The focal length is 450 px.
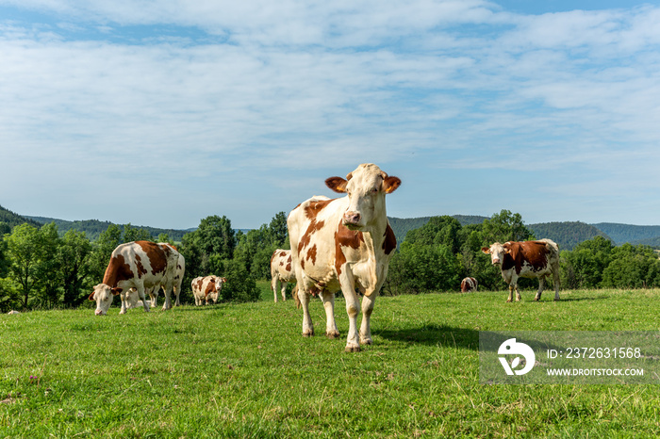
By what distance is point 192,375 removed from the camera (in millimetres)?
6371

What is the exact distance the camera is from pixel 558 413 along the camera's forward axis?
14.7 ft

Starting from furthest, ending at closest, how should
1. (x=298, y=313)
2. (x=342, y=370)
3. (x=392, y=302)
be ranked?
1. (x=392, y=302)
2. (x=298, y=313)
3. (x=342, y=370)

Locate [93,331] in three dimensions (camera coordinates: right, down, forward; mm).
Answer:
(-5941, 2810, 11414)

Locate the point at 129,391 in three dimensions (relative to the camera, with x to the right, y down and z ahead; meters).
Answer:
(-2.46, 2.11, 5.57)

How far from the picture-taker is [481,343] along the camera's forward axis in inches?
347

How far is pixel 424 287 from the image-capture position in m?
79.6

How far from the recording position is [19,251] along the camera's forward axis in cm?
5616

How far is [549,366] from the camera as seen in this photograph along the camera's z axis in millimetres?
6656

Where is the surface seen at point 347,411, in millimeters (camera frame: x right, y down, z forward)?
(181, 1994, 4715)

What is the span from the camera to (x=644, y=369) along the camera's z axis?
6668 millimetres

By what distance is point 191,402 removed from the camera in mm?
5055

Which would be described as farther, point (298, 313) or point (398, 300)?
point (398, 300)

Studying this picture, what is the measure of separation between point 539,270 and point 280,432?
19870 millimetres

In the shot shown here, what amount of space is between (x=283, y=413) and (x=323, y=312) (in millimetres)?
10674

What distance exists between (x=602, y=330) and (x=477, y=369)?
6230 mm

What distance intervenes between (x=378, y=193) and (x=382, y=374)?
10.5 feet

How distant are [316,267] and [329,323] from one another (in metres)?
1.36

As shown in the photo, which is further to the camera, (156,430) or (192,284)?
(192,284)

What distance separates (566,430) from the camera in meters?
4.02

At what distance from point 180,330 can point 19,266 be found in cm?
5653

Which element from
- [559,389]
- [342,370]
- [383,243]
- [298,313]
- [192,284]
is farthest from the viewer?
[192,284]

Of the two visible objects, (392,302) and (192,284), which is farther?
(192,284)
